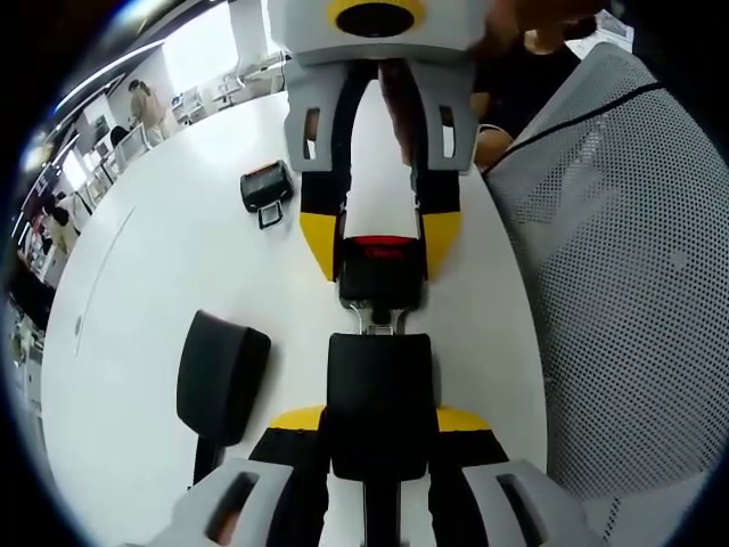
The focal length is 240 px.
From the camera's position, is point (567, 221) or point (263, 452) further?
point (567, 221)

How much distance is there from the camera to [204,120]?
41.7 cm

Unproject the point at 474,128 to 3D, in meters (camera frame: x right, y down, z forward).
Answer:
(0.050, -0.082, 0.095)

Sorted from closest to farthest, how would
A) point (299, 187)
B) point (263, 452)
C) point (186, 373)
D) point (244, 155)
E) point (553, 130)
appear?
point (263, 452)
point (186, 373)
point (553, 130)
point (299, 187)
point (244, 155)

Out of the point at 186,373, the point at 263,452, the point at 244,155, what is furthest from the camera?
the point at 244,155

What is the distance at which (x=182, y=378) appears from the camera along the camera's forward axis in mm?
100

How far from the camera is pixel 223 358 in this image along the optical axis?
109 millimetres

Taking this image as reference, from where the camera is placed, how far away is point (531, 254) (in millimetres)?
170

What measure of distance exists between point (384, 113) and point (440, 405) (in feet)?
1.24

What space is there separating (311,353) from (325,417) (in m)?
0.05

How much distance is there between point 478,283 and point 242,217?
0.680ft

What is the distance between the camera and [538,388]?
0.397 ft

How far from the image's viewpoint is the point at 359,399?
0.311 ft

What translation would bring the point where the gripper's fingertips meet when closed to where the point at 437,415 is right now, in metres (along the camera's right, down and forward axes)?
(0.023, -0.006, -0.025)

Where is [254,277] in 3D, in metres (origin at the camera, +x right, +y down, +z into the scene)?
(-0.088, -0.009, 0.161)

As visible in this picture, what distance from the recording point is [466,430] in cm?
7.7

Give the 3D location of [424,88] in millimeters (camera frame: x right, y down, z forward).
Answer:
(24, -98, 86)

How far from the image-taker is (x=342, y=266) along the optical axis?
0.477 ft

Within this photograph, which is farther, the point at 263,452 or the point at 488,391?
the point at 488,391

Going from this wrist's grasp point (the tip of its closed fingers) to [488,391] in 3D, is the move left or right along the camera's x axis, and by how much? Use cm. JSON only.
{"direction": "right", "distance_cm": 6.3}

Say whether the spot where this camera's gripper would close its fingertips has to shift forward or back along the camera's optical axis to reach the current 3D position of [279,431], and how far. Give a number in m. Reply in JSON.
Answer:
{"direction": "back", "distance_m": 0.041}

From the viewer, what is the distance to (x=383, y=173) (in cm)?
21.2

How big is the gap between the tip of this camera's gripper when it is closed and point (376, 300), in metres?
0.06

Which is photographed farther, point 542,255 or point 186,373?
point 542,255

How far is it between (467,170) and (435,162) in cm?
1.8

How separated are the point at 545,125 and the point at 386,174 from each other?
0.16m

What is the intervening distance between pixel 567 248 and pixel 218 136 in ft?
1.76
